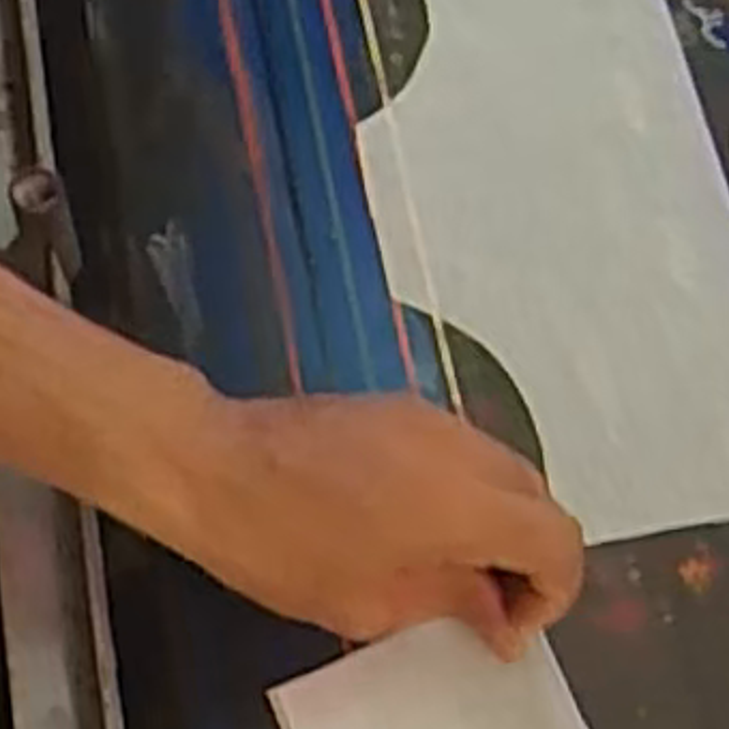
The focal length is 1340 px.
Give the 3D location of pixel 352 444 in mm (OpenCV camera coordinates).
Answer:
(-4, 26, 430)

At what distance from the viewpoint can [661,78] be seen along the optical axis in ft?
1.955

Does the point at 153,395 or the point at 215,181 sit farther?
the point at 215,181

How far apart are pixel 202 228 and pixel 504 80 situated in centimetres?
15.0

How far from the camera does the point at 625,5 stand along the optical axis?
60.9 cm

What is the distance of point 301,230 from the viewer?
0.564m

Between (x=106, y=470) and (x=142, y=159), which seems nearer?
(x=106, y=470)

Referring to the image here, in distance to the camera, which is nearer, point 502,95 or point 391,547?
point 391,547

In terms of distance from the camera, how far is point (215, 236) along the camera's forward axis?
0.560 metres

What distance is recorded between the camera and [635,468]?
0.527m

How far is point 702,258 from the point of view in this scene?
0.560 meters

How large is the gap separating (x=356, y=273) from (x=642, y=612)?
17.7cm

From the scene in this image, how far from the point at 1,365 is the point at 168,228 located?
159mm

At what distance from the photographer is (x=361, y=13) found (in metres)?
0.603

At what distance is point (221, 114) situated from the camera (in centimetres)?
58.2

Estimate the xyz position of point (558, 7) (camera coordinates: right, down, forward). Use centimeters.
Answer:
(8.8, -16.2, 60.8)

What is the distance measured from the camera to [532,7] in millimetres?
607

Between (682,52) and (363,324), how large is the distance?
0.197m

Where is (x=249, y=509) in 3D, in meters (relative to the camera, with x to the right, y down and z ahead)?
(-0.036, 0.045, 0.418)

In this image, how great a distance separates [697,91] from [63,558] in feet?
1.115

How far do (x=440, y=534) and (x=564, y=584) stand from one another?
0.046 metres
